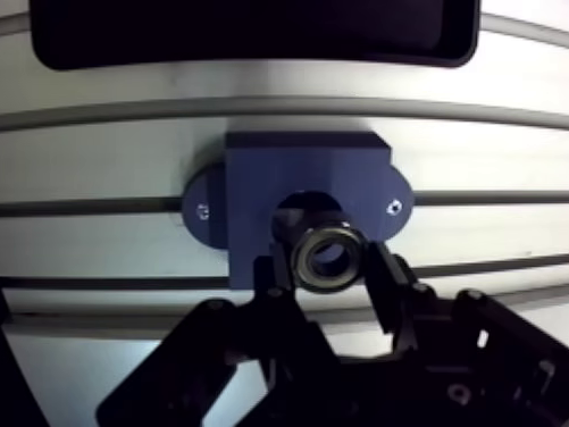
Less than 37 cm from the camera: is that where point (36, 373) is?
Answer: yep
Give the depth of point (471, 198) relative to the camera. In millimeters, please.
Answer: ~243 mm
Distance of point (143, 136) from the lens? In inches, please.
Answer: ~8 in
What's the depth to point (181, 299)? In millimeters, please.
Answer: ~247 mm
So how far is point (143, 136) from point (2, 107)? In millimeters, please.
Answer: ~78 mm
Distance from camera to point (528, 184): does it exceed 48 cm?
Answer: nope
